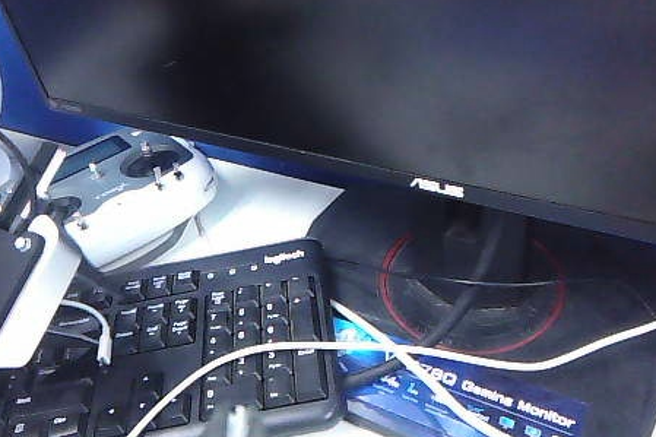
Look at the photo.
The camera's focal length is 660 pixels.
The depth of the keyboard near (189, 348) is 43 centimetres.
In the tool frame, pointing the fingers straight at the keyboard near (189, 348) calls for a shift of 7 centimetres to the left and 25 centimetres down.
